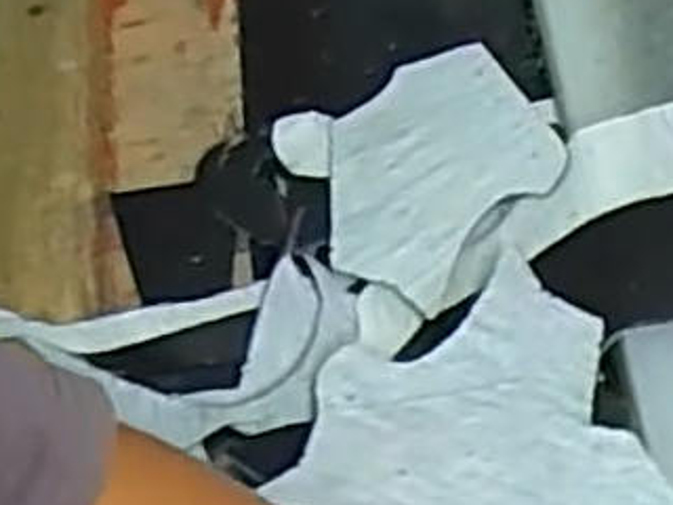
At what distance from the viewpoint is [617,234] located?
0.494 m

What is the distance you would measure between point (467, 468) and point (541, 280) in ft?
0.261

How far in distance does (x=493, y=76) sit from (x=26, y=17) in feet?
0.658

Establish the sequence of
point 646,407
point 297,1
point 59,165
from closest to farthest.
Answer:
point 646,407
point 59,165
point 297,1

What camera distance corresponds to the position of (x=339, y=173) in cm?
54.6

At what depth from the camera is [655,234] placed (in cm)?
49.1

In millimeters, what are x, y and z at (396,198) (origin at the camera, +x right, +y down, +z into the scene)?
(25, -22, 537)

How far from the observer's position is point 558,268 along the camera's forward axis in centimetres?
49.4

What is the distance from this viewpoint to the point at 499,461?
454 millimetres

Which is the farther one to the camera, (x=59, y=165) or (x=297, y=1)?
(x=297, y=1)

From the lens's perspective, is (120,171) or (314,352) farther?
(120,171)

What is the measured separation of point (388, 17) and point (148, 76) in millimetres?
113

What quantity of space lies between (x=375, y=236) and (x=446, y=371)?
0.233 feet

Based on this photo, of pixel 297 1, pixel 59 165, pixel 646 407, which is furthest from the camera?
pixel 297 1

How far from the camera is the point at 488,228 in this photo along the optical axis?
0.522 metres

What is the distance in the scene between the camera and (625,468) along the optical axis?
442 mm

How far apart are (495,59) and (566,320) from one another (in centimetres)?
15.1

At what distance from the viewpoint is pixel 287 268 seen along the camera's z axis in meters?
0.508

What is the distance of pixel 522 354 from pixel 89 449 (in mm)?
197

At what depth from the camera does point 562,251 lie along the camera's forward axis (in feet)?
1.626

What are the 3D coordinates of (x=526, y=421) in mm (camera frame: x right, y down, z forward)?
(68, 61, 463)

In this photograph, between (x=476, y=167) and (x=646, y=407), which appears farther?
(x=476, y=167)

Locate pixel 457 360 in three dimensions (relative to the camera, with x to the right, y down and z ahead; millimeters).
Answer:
(45, 40, 482)
